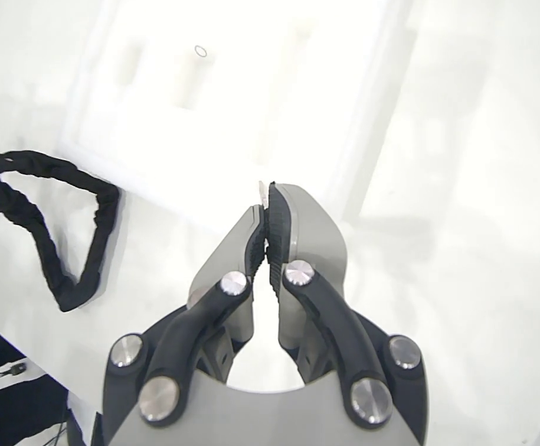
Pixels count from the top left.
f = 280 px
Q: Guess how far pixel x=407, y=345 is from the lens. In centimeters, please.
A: 6.9
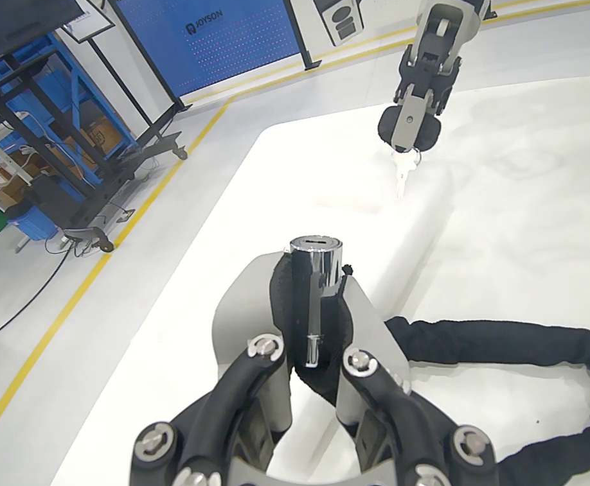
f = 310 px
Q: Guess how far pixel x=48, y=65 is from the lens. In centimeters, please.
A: 235.5
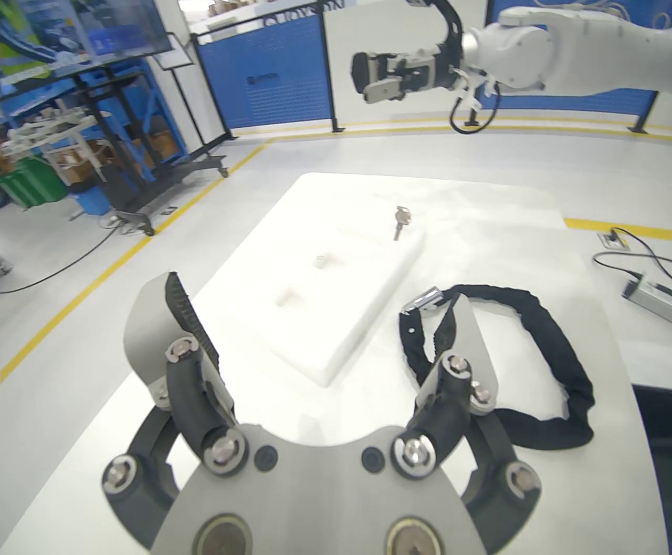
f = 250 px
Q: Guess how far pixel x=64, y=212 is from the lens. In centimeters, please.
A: 250.6
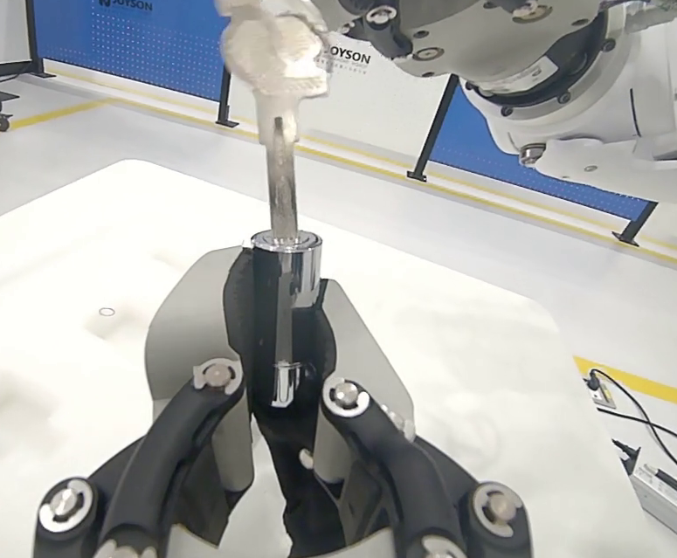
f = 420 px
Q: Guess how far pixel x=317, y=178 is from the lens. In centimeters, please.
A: 248.3
